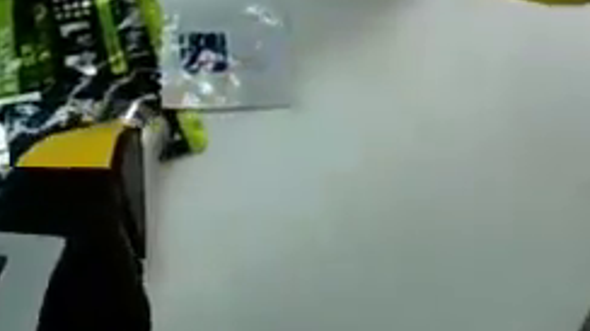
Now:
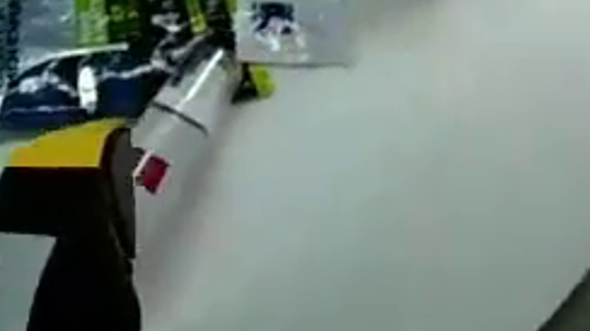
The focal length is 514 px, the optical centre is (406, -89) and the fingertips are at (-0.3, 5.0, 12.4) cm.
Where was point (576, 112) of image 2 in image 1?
[556, 138]
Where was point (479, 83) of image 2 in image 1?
[445, 114]
